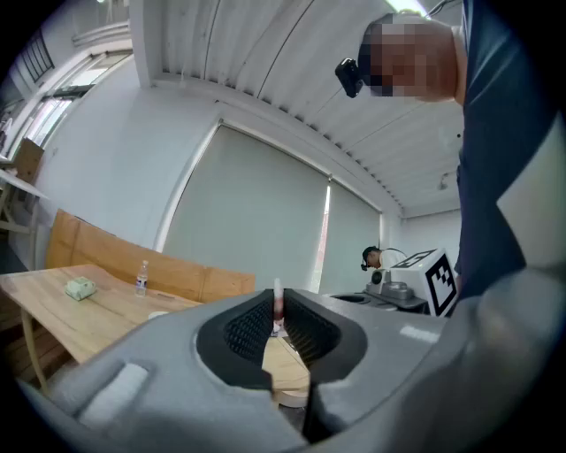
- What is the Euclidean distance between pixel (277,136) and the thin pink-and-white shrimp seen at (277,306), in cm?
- 190.8 cm
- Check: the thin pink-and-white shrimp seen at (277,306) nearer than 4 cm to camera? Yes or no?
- no
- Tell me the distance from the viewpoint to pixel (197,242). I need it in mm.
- 1098 mm
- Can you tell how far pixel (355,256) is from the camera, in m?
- 2.032 m
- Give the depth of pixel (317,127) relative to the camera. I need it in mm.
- 1616 mm
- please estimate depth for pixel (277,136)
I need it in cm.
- 155.4 cm
